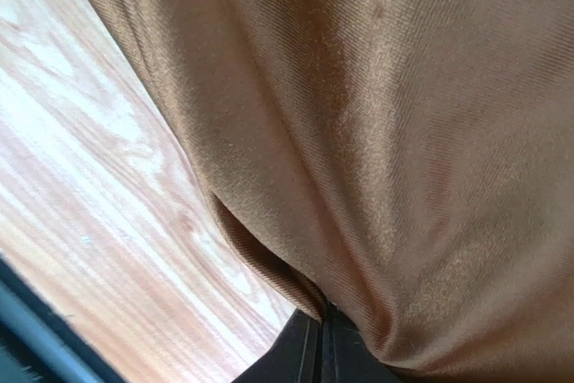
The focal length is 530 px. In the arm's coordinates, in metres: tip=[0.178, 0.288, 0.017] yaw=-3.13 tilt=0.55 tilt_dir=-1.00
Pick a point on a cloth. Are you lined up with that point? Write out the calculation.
Cloth: at (515, 150)
Going straight down, the gripper lands at: (321, 309)
Error right in the image ≈ 0.048 m
Error up in the image ≈ 0.049 m
Image right, in the arm's axes = (cos(yaw), sin(yaw)) = (cos(-3.13), sin(-3.13)) = (-1.000, -0.012)
Image up, in the arm's axes = (-sin(yaw), cos(yaw)) = (0.012, -1.000)
Move = error right * image right + error up * image up = 0.048 * (-1.000, -0.012) + 0.049 * (0.012, -1.000) = (-0.047, -0.050) m
Goal = tip + move = (0.178, 0.288) + (-0.047, -0.050) = (0.131, 0.238) m
Length of the move = sqrt((-0.047)^2 + (-0.050)^2) = 0.069 m
Lined up (within 0.02 m)? 0.069 >= 0.02, so no
